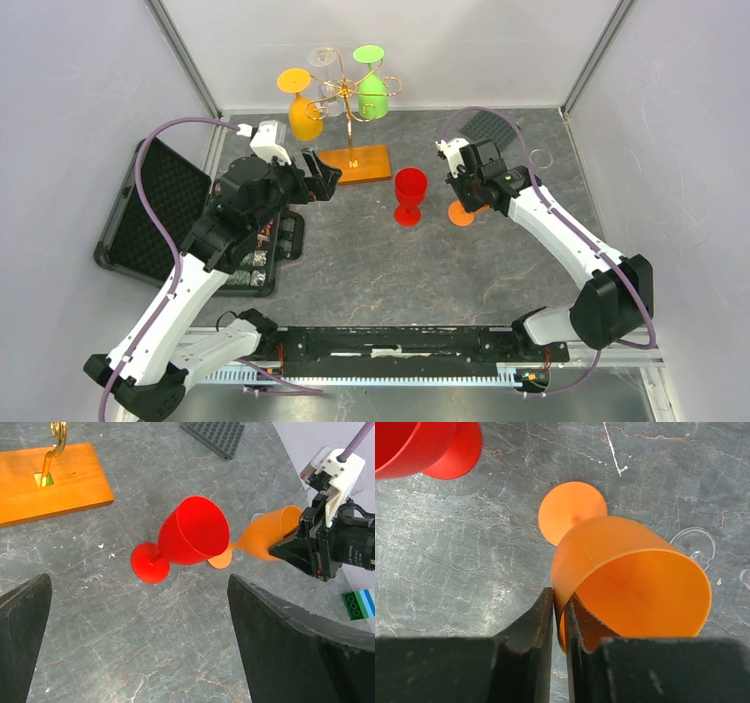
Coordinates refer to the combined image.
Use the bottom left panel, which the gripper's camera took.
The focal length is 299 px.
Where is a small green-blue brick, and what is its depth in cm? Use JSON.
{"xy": [360, 603], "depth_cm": 67.4}
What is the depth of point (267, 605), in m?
0.103
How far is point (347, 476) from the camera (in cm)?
30.2
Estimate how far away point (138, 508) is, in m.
0.557
